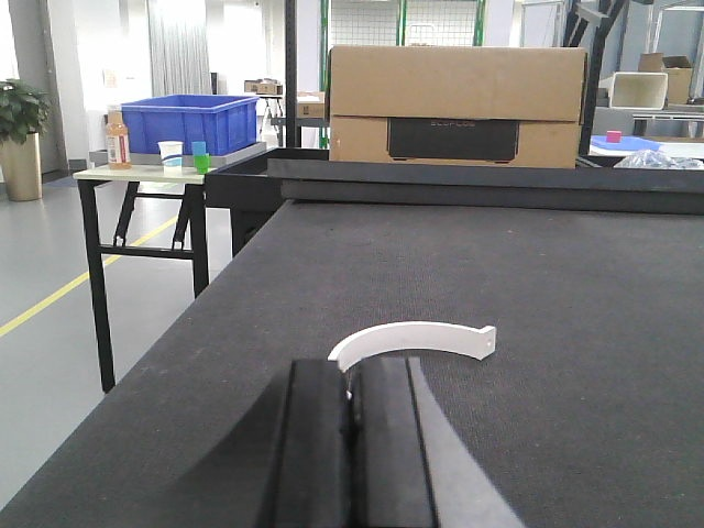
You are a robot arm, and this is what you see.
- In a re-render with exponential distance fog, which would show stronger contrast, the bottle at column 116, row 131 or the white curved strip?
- the white curved strip
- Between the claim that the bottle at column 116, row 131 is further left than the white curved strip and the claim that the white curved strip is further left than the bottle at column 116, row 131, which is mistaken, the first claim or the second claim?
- the second claim
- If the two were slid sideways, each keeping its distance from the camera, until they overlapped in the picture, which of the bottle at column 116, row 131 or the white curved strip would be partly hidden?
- the bottle
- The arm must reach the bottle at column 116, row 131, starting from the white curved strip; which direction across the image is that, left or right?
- left
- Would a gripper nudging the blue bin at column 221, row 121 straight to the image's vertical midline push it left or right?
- right
